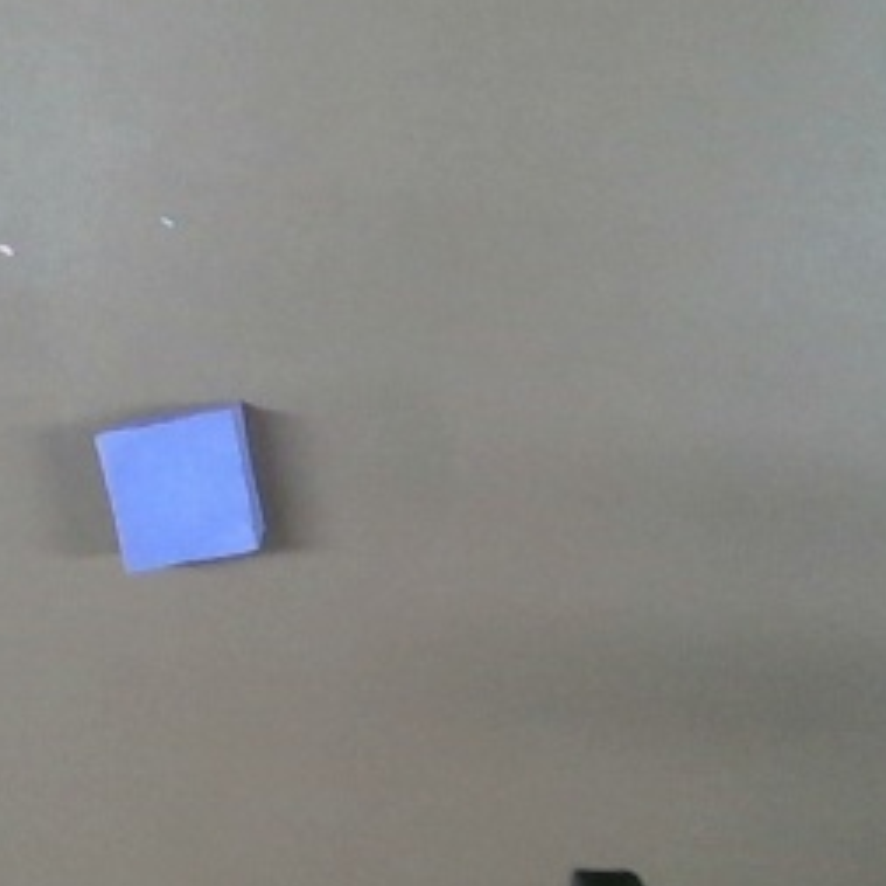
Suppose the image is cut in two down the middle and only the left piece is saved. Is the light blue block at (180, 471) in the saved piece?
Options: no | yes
yes
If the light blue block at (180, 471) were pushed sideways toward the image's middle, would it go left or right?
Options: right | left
right
